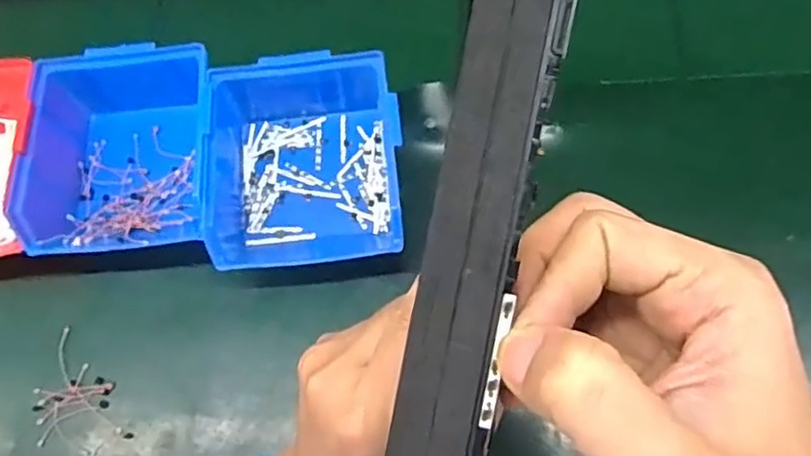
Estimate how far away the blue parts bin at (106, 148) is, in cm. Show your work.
Endpoints: (106, 48), (106, 251)
True size ~ 14.1 cm
Size in pixels = 251 - 48 = 203 px
Focal length ~ 650 px
Depth = focal length * true size / size in pixels = 650 * 14.1 / 203 = 45.1 cm
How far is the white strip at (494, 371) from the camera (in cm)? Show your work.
Endpoints: (510, 293), (484, 428)
True size ~ 3.8 cm
Size in pixels = sqrt((510 - 484)**2 + (428 - 293)**2) = 137 px
Depth = focal length * true size / size in pixels = 650 * 3.8 / 137 = 18.0 cm
